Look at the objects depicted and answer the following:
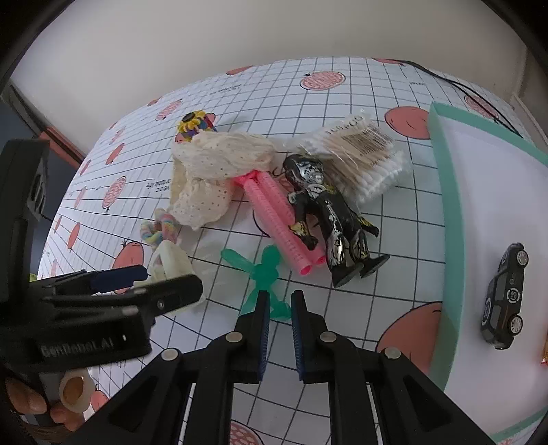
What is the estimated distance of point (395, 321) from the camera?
0.371ft

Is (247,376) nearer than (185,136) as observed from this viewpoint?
Yes

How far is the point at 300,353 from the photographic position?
75 millimetres

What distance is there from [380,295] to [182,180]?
0.204m

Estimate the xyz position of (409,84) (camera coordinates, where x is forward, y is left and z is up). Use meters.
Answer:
(0.191, -0.187, 0.223)

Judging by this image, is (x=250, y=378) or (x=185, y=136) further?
(x=185, y=136)

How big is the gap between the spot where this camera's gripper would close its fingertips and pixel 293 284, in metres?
0.018

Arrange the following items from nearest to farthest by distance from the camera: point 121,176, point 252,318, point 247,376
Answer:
point 247,376 < point 252,318 < point 121,176

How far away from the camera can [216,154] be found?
0.450ft

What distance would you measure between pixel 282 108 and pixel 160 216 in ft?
0.616

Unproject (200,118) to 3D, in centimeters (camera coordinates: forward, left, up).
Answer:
(20.1, 8.9, 14.1)

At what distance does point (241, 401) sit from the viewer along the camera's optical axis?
0.119m

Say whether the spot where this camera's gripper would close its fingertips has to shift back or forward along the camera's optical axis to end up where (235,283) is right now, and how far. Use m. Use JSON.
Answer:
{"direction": "forward", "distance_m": 0.025}

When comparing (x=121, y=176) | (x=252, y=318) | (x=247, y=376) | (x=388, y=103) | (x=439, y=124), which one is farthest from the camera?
(x=121, y=176)

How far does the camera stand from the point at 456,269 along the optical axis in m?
0.094

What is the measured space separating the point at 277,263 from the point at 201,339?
85 millimetres

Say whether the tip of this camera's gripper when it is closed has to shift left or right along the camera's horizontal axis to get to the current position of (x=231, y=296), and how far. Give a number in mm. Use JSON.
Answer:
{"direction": "left", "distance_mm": 36}

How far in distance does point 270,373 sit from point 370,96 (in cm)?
30.1

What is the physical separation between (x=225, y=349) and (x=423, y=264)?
5.22 inches

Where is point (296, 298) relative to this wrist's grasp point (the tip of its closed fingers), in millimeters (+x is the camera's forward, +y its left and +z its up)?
(-19, -9, 6)

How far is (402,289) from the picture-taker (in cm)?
11.9

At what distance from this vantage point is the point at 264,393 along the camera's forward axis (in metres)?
0.118

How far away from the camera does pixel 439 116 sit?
122mm

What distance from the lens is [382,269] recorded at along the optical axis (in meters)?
0.128

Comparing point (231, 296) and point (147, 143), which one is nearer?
point (231, 296)

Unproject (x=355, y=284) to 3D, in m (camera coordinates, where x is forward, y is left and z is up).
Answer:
(0.130, -0.051, -0.028)

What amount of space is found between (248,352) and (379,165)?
0.134m
